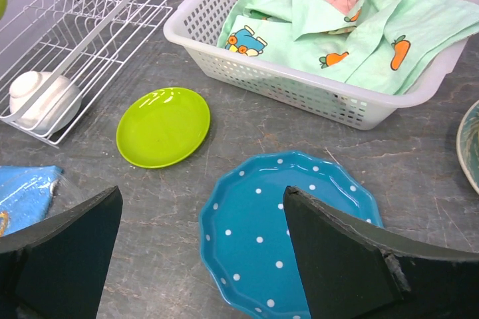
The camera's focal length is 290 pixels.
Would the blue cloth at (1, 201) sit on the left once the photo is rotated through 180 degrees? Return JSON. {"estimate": "no"}
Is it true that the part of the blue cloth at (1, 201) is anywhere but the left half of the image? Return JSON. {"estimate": "no"}
